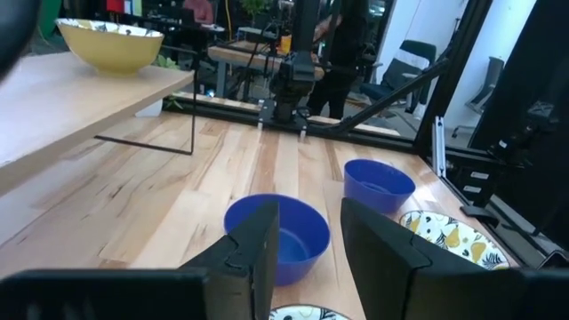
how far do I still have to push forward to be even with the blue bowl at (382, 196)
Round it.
31cm.

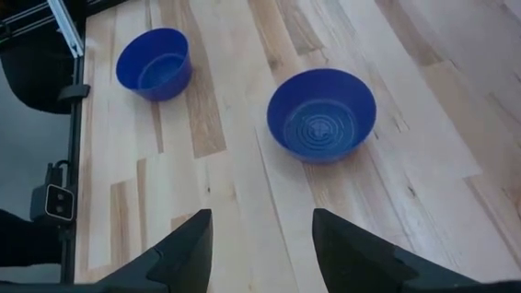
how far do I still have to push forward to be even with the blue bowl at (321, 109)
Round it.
28cm.

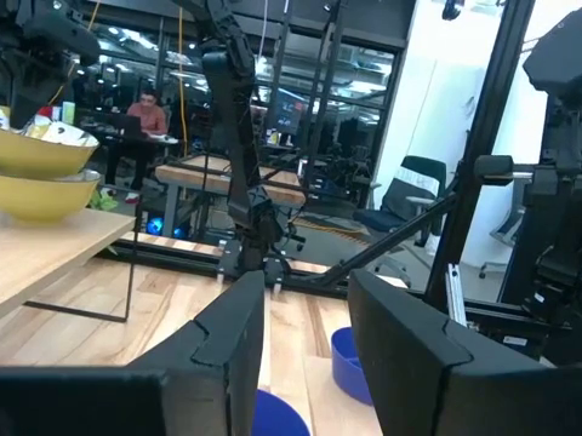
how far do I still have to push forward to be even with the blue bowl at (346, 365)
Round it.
29cm.

